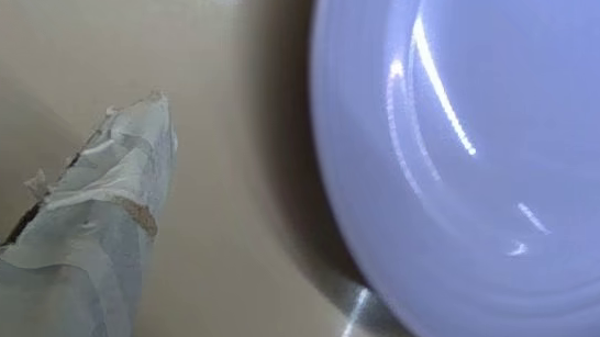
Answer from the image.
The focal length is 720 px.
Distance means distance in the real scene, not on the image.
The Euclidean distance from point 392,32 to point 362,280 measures 7.3 cm.
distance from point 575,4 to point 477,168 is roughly 5.7 cm
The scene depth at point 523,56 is 20.4 cm.
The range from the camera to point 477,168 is 20.6 cm.
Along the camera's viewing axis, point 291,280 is 20.2 cm out.
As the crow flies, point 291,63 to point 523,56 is 6.9 cm.
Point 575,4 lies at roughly 20.6 cm from the camera.
